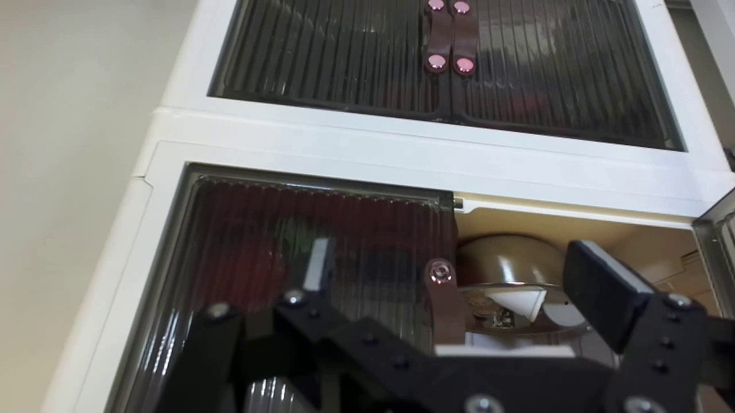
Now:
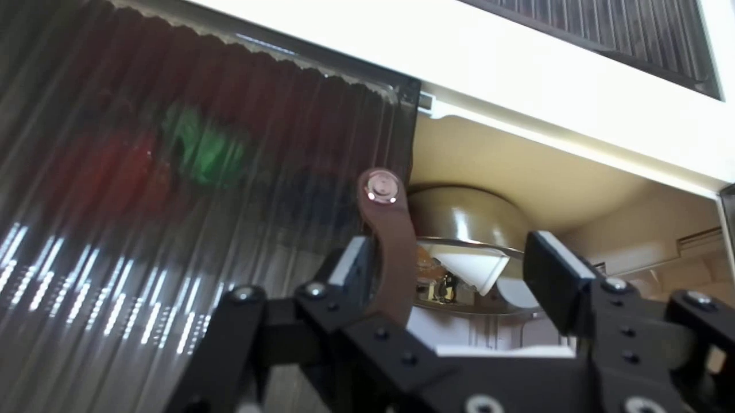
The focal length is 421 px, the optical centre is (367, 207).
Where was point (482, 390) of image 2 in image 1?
on the gripper
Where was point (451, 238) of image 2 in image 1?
[499, 282]
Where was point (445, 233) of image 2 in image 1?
[494, 278]
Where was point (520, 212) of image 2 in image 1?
[553, 249]
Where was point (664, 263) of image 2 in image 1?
[676, 275]
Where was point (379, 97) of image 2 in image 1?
[428, 207]
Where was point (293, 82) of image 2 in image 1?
[373, 209]
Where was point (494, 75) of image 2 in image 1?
[502, 175]
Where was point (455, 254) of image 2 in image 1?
[504, 292]
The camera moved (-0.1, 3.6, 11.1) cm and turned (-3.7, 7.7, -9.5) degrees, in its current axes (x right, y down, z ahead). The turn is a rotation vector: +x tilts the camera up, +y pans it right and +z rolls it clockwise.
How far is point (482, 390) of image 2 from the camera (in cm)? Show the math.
Same point in image 1: it moves with the camera, so can't triangulate
Estimated depth ≈ 7.5 cm
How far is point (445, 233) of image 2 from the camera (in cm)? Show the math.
Same point in image 1: (494, 278)
Lens distortion: small
With the camera's turn undone = (494, 278) rotated by (3.7, -7.7, 9.5) degrees = (423, 263)
Parallax in y = 263 - 233 = 30 px
Pixels from centre = 263 - 207 = 56 px
Depth = (focal length · move down - pixels from centre · move ahead) / parallax = (421 · 3.6 - 56 · 11.1) / 30 = (1515.6 - 621.6) / 30 = 894 / 30 = 29.8 cm
